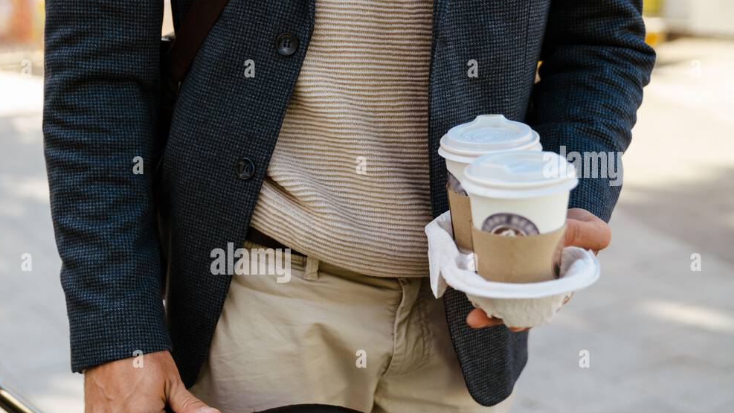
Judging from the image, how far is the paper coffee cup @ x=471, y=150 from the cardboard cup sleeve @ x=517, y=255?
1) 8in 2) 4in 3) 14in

2

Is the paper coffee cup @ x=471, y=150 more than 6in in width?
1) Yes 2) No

2

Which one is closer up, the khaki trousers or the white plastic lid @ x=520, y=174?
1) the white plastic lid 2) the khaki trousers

1

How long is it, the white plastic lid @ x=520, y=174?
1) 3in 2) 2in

1

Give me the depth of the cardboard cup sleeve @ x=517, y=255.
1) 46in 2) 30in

1

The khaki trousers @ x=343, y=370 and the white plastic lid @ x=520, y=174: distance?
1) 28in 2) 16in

2

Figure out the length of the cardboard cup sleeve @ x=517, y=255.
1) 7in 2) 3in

2

